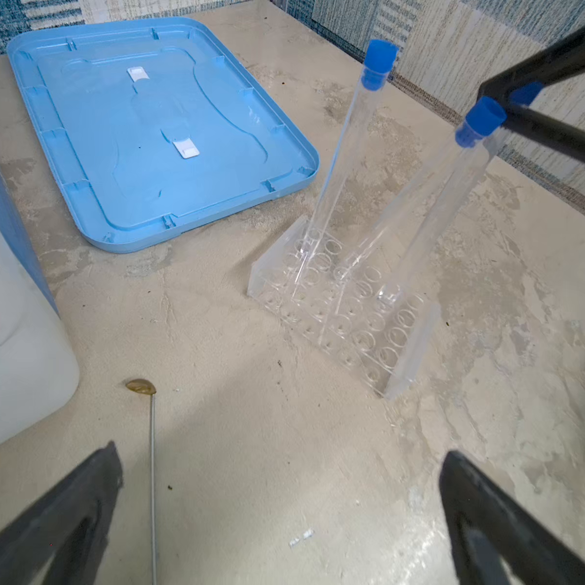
Prompt: Self-check: in my camera frame, up or down to aim at the spoon-tipped rod seen at (x=152, y=481)? Reply in plain English.
Response: Go down.

Prompt: Should the hand be moved left or right to match up with the spoon-tipped rod seen at (x=152, y=481)? Reply in plain English.
Response: Confirmed: left.

Prompt: Along the direction of approach, how far does the spoon-tipped rod seen at (x=152, y=481) lie ahead of the tips? [centimetres] Round it. Reply in plain English.
Response: 7 centimetres along the approach axis.

